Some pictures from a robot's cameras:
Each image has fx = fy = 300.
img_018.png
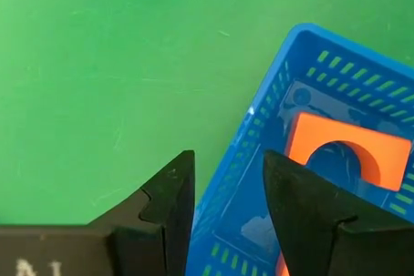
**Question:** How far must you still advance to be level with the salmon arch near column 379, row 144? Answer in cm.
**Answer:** 4.6 cm.

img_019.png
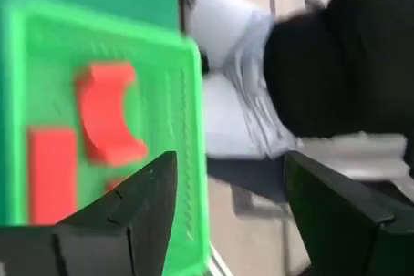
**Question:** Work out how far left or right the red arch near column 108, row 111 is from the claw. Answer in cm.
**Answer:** Left 6.9 cm.

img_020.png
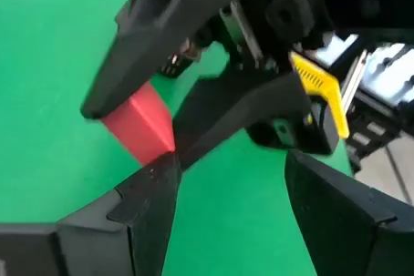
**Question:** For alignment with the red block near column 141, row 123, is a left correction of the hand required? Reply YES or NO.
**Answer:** YES.

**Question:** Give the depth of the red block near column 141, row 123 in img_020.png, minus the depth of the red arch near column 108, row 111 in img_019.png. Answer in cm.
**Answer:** -7.8 cm.

